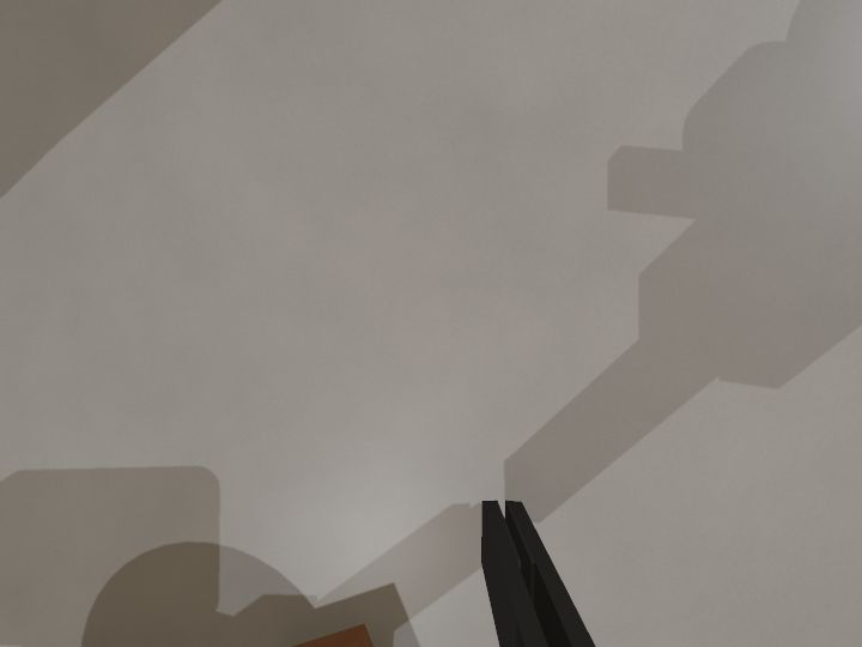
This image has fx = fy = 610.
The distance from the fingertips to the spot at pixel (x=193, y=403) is 0.093 m.
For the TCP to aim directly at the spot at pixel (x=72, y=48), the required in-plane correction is 0.120 m to the left and 0.129 m up.
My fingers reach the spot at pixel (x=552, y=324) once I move 0.014 m to the right, 0.050 m up and 0.006 m forward.
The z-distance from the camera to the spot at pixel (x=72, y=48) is 0.175 m.
